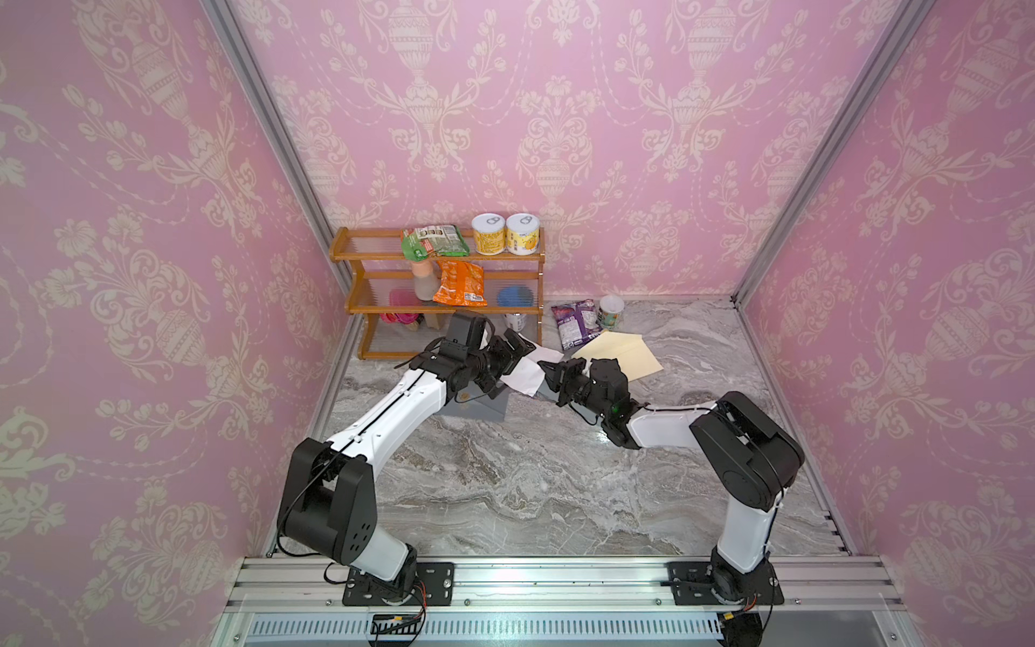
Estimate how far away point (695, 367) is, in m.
1.07
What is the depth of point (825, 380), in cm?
93.0
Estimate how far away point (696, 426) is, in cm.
52.8
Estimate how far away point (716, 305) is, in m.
1.21
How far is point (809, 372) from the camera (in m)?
0.98
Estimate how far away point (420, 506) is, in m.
0.85
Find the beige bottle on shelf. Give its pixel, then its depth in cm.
(425, 282), 97.8 cm
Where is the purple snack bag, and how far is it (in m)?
(578, 322), 1.117 m
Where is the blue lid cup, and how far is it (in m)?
(512, 296), 1.080 m
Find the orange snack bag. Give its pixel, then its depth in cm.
(461, 283), 100.4 cm
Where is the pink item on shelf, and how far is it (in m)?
(399, 296), 1.049 m
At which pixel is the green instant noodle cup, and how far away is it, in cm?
(611, 307), 111.6 cm
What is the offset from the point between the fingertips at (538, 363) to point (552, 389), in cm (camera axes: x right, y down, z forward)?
2.8, 5.0, -6.1
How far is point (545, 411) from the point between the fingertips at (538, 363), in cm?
15.2
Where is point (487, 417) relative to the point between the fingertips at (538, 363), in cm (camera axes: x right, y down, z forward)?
-12.4, 13.6, 7.0
